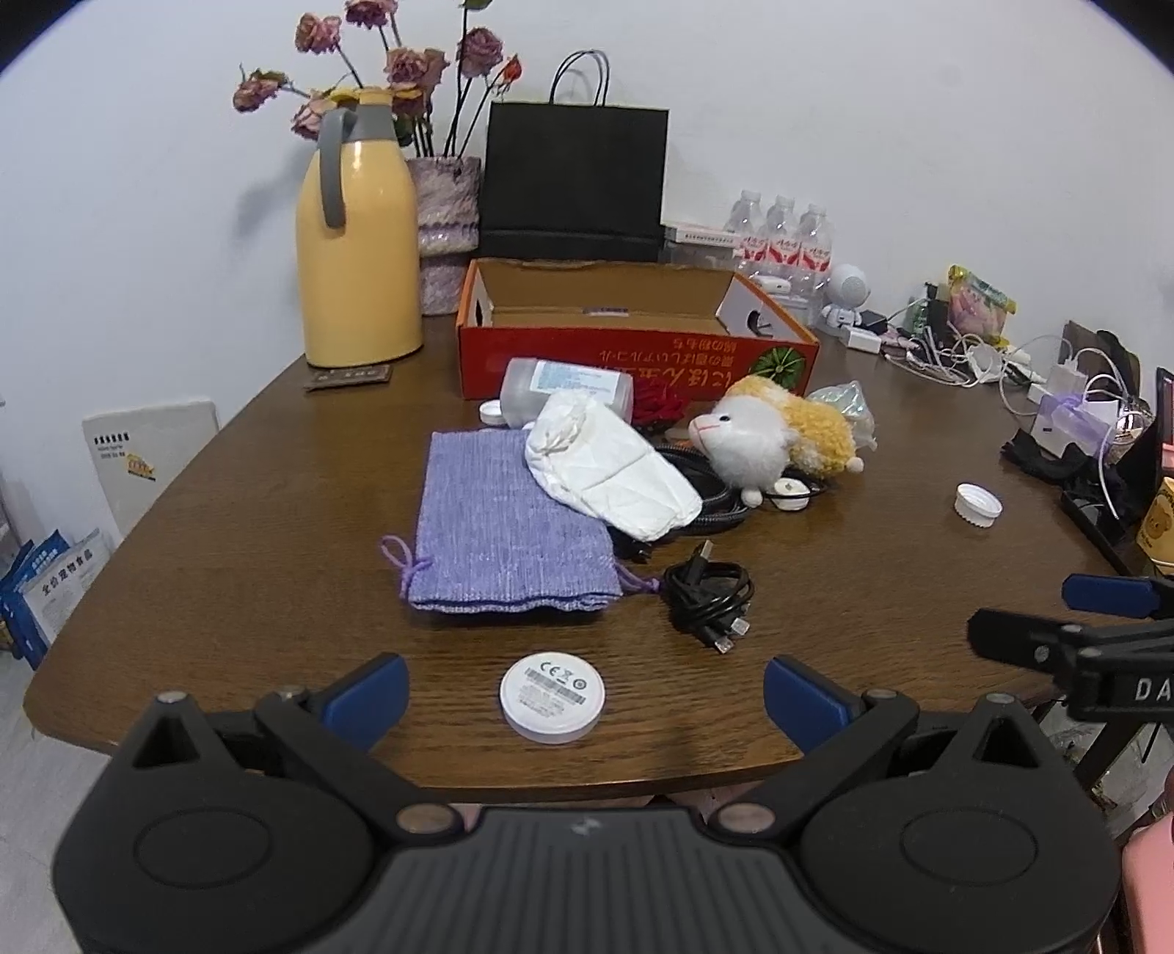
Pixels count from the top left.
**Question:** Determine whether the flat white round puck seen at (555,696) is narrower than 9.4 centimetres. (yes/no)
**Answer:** Yes.

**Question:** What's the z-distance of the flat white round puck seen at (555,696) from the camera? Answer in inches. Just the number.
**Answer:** 8.0

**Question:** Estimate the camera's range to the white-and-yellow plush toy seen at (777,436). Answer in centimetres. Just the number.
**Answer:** 30.5

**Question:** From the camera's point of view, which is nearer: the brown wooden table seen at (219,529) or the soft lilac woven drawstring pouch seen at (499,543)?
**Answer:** soft lilac woven drawstring pouch

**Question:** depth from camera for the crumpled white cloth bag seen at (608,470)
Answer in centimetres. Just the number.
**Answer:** 29.5

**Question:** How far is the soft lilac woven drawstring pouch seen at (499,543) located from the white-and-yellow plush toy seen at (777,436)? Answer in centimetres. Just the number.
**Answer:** 17.5

